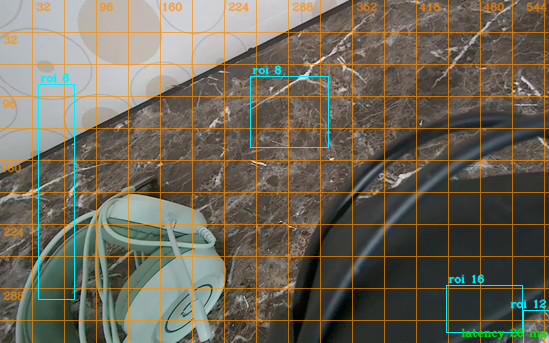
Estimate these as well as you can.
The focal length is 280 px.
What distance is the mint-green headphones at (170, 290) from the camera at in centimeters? approx. 25.7 cm
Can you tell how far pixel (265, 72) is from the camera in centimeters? approx. 47.4 cm
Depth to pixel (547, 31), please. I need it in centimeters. approx. 40.6 cm
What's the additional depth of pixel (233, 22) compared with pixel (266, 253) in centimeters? approx. 13.8 cm
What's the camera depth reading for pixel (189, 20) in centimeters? approx. 45.4 cm
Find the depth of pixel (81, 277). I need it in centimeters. approx. 38.1 cm
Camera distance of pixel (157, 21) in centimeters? approx. 43.6 cm
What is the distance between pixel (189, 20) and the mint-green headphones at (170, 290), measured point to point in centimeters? approx. 37.7 cm
